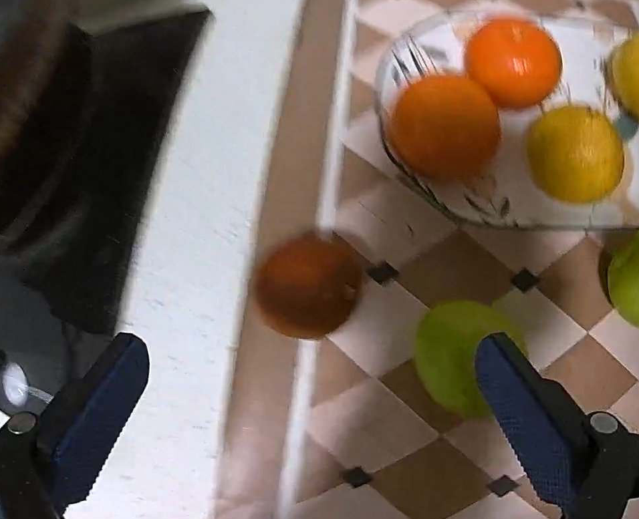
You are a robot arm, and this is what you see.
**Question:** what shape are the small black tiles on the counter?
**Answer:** they're little squares turned to look like diamonds.

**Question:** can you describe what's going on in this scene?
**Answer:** a gripper with two dark padded fingers is hovering over a tiled counter with fruit on it. some of the fruit sits on a decorated white plate and the rest lies loose on the tiles. there's a pale strip and a dark, shiny surface off to the left.

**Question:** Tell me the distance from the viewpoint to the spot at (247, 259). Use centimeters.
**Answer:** about 25.1 centimetres

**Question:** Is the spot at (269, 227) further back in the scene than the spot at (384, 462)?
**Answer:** yes

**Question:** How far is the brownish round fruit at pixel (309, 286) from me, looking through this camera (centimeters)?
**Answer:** about 18.9 centimetres

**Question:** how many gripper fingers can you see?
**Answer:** two of them

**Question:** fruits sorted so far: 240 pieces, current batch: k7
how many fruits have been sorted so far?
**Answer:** 240 pieces of fruit have been sorted so far.

